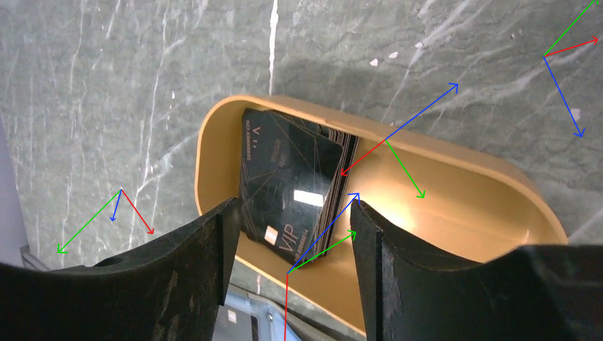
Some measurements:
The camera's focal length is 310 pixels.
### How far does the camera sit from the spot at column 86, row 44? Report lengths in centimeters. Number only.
30.8

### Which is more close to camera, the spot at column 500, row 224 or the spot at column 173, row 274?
spot at column 173, row 274

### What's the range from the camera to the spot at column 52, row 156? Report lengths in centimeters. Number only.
40.6

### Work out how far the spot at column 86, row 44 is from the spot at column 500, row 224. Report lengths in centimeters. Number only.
38.7

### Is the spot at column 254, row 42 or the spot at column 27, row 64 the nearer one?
spot at column 254, row 42

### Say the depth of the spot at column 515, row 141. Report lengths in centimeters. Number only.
14.5

